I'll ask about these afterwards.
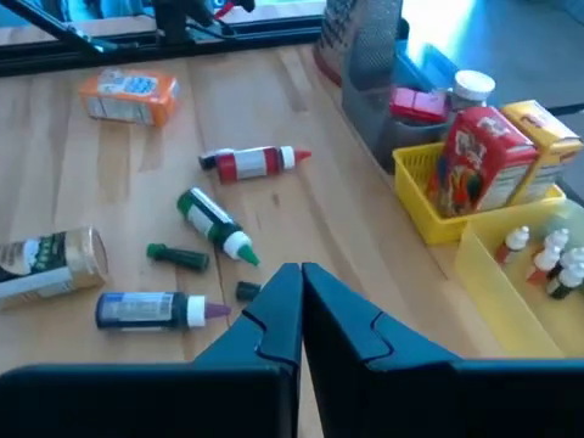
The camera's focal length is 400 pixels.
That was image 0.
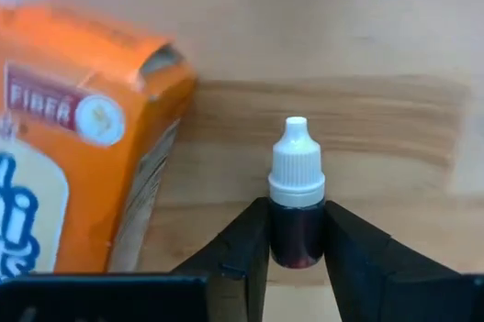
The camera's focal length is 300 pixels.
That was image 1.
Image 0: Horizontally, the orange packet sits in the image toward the left.
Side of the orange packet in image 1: left.
